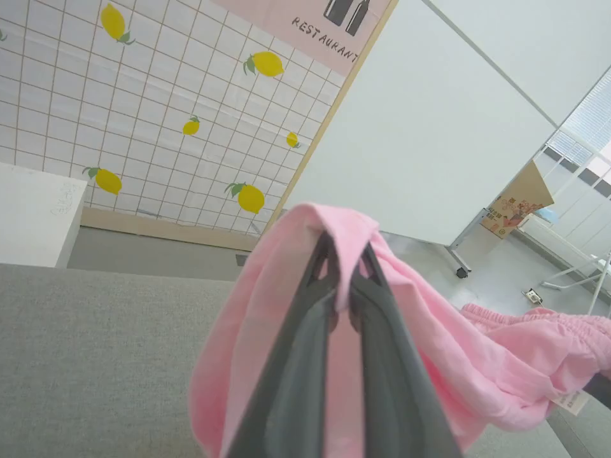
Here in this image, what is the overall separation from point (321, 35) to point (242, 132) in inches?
11.08

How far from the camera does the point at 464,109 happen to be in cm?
106.2

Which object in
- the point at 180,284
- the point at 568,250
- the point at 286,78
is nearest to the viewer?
the point at 180,284

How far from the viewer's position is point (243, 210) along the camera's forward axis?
91.6cm

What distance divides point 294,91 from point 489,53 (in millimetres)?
714

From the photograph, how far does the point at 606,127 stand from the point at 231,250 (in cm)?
344.6

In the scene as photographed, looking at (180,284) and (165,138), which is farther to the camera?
(165,138)

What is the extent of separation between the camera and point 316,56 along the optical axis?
2.242 feet

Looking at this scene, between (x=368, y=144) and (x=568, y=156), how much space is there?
296.1cm

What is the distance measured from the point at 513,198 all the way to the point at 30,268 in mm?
3093

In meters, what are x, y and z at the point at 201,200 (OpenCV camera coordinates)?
(-0.277, -0.077, 0.857)

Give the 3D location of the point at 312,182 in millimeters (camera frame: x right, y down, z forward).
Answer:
(25, -164, 1100)

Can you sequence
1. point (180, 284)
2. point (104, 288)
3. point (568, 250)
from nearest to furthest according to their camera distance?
point (104, 288) < point (180, 284) < point (568, 250)

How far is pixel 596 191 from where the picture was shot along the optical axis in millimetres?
2754

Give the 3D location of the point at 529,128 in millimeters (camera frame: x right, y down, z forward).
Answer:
(937, -424, 1217)

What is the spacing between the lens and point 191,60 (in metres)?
0.629

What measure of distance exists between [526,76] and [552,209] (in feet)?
8.565

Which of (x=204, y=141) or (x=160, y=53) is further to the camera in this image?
(x=204, y=141)

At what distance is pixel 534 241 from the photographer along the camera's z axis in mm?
3123

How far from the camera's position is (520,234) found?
125.24 inches

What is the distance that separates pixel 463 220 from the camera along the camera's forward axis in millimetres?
1513

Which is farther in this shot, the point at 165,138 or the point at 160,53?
the point at 165,138

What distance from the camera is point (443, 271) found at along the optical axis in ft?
5.401
